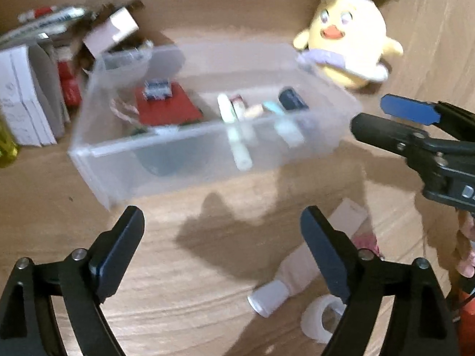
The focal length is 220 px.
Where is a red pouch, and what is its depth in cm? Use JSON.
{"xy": [164, 103], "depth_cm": 21.0}
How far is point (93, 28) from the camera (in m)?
0.21
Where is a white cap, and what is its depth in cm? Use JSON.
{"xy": [269, 298], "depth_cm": 11.9}
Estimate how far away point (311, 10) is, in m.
0.36
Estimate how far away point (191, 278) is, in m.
0.14
